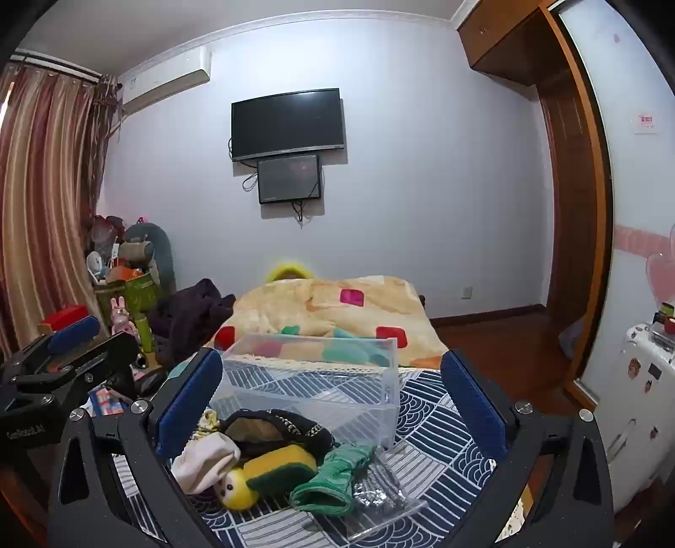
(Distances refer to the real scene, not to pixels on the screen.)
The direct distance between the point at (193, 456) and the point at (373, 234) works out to 1.6m.
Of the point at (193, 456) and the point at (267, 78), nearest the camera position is the point at (193, 456).
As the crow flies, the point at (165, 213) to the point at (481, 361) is 2.4m.
